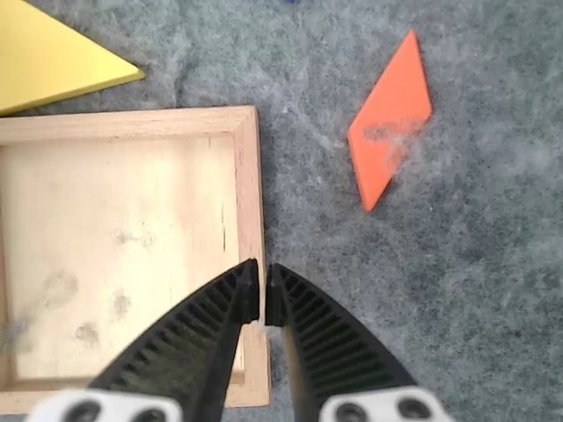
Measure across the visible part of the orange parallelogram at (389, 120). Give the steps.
True span: about 2.5 cm
Endpoints: (363, 104), (413, 135)
Span in pixels = sqrt((413 - 363)^2 + (135 - 104)^2) = 59 px
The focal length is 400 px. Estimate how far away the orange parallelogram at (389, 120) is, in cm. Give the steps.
Depth = focal length * true span / span in pixels = 400 * 2.5 / 59 = 16.9 cm
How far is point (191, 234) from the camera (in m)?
0.171
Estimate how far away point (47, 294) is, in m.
0.172
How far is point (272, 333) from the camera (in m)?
0.168
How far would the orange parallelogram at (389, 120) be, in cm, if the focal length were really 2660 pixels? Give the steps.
Depth = focal length * true span / span in pixels = 2660 * 2.5 / 59 = 112.7 cm
